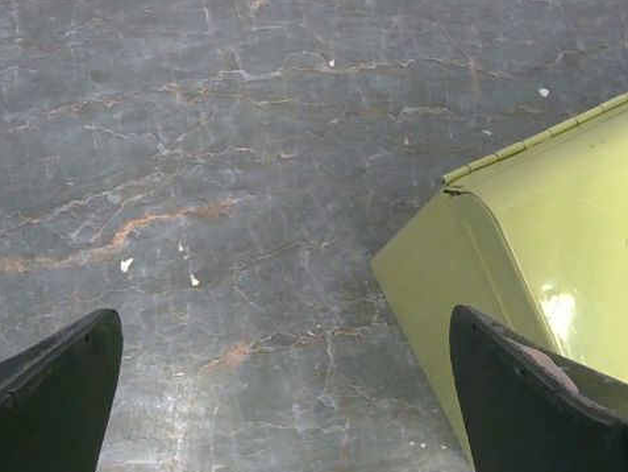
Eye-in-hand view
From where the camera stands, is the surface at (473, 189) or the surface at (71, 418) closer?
The surface at (71, 418)

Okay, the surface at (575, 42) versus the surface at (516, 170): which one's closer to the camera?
The surface at (516, 170)

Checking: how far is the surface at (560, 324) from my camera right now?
About 7.5 inches

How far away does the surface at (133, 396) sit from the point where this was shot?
About 14.3 inches

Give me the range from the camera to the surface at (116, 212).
About 15.2 inches

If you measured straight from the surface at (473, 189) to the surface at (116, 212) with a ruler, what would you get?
About 10.4 inches

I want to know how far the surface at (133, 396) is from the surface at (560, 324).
About 10.7 inches

